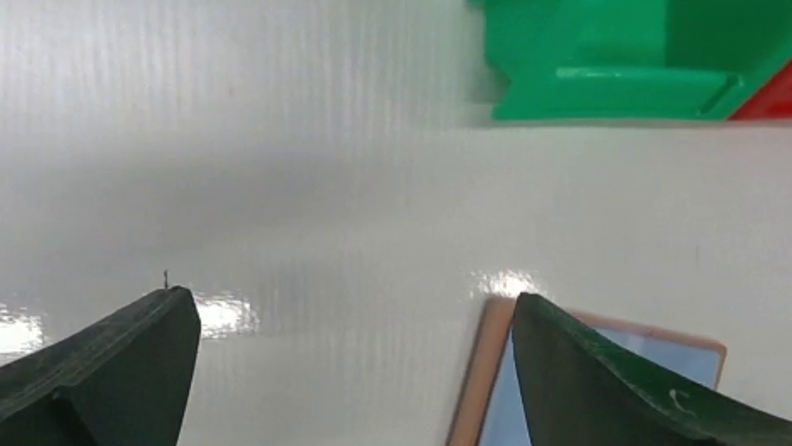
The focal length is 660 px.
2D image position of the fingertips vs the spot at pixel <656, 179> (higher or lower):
lower
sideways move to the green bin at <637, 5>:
12.7 cm right
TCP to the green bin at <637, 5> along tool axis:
19.6 cm
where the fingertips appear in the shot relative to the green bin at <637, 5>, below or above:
below
